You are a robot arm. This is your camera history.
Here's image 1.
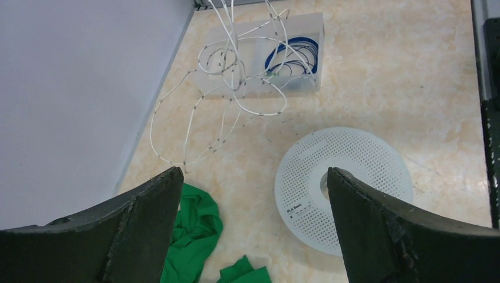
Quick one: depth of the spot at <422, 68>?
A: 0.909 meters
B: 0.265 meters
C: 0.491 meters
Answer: C
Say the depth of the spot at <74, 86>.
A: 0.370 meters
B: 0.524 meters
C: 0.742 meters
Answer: B
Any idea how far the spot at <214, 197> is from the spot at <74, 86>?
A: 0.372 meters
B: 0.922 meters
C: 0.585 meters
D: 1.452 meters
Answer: A
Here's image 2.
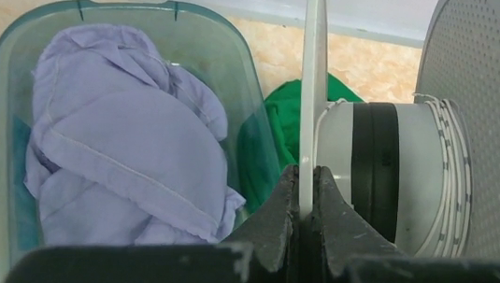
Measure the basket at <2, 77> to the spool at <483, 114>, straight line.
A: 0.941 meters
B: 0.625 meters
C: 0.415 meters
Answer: C
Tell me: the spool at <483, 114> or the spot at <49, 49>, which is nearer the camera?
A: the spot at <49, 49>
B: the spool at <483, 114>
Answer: B
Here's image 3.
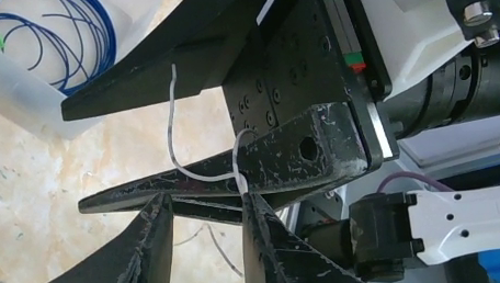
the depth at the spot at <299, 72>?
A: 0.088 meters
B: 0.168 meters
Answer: B
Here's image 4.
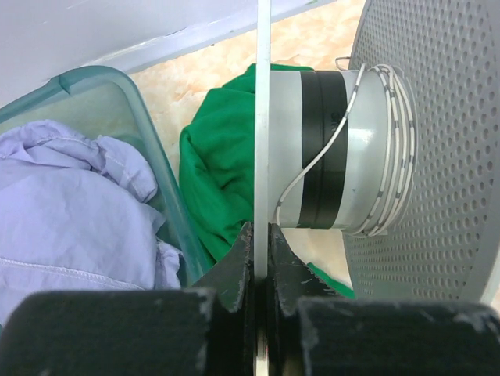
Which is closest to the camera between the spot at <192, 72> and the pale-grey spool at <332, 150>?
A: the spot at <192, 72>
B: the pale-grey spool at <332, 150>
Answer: B
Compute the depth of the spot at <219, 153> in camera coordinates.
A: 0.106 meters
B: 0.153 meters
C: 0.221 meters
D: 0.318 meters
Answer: D
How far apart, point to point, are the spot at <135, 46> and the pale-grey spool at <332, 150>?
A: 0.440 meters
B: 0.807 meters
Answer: A
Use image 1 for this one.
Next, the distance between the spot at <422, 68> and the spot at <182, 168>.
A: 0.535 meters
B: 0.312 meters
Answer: A
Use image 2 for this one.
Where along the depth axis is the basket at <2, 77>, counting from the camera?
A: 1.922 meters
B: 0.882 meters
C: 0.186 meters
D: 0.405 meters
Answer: D
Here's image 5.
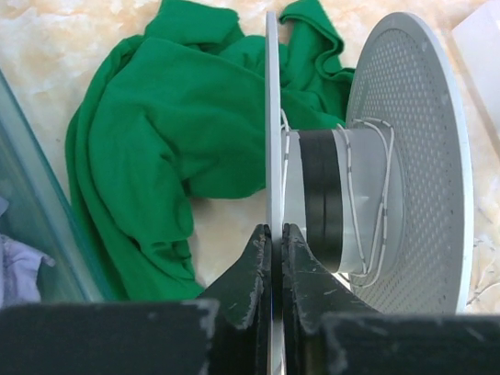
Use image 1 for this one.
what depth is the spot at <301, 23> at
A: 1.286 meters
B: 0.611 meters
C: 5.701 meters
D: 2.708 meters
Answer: B
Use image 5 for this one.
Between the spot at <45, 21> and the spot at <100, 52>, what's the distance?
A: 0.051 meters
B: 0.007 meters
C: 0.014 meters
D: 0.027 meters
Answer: A
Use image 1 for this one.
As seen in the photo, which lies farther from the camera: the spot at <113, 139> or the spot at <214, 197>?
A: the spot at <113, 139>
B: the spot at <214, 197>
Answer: A
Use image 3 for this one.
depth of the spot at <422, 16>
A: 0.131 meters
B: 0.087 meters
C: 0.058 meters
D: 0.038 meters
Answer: A
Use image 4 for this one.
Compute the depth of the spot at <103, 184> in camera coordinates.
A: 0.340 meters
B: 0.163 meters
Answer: A
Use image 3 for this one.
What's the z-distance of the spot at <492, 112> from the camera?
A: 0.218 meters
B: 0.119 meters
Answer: A
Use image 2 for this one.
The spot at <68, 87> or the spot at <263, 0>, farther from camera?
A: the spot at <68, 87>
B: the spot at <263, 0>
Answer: B
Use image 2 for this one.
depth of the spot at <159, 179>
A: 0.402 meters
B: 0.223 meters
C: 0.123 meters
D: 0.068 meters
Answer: A
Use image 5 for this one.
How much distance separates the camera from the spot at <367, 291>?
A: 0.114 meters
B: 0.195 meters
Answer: B
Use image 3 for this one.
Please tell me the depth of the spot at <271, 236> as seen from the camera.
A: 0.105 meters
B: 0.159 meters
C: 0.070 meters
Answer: A
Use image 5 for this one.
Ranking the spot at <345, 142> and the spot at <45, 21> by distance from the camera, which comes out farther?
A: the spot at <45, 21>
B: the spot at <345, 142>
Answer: A
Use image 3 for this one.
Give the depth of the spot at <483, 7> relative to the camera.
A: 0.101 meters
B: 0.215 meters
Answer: A
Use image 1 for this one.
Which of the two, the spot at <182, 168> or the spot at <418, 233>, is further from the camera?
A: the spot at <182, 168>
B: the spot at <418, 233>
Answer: A
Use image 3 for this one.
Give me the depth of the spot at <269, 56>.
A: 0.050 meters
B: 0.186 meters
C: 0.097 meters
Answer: B
